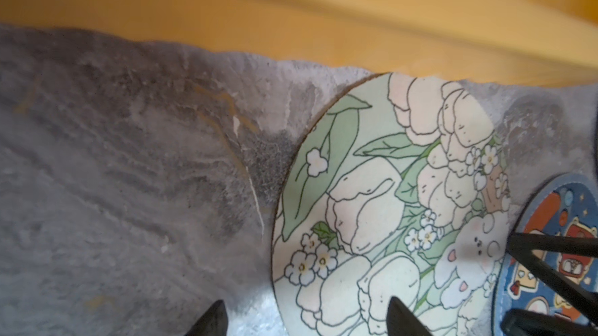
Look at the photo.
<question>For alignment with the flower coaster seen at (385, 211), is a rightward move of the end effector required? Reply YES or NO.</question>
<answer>YES</answer>
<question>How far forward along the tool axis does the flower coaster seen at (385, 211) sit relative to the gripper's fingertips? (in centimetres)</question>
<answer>roughly 4.3 cm</answer>
